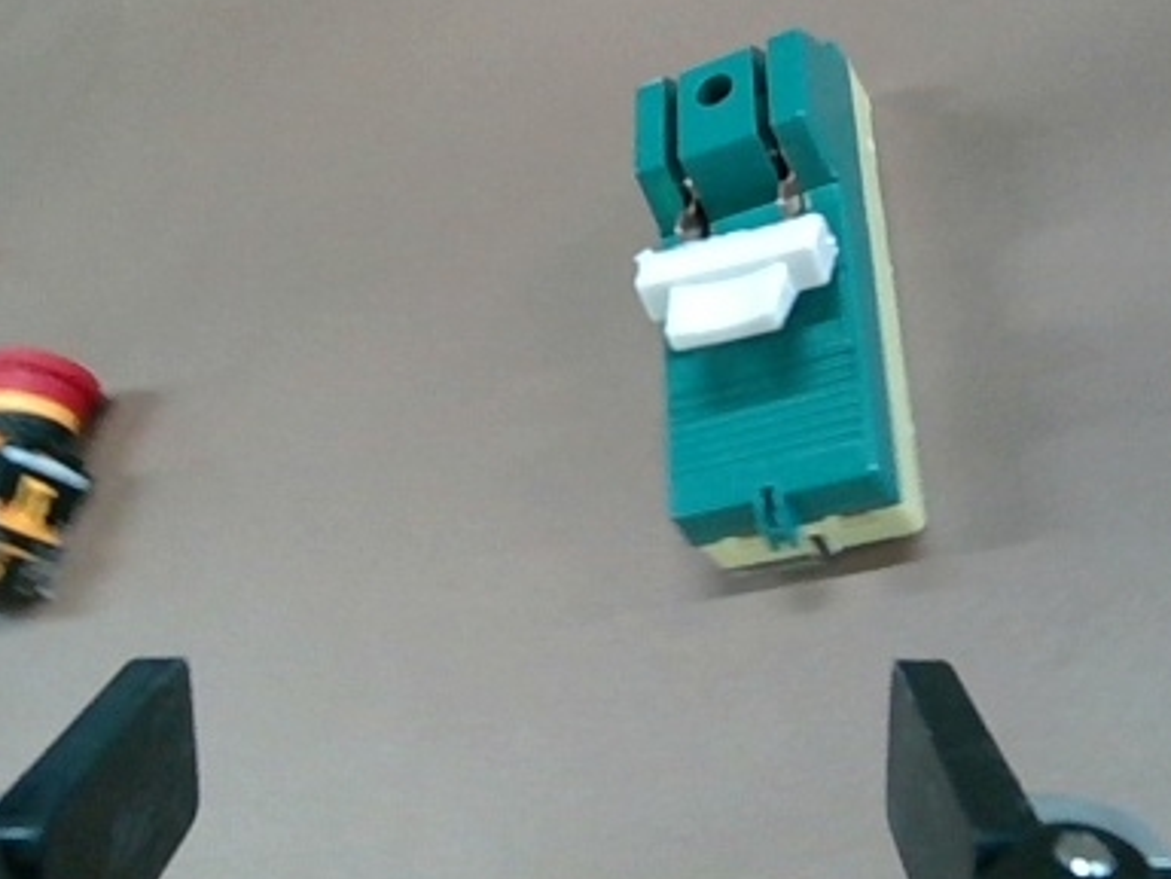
Can u tell how long the white slider @ 724,288 is
(Unit: cm) A rough figure will do.
4 centimeters.
I want to know how far the white slider @ 724,288 is from the camera. (Unit: cm) A rough figure will do.
23 centimeters.
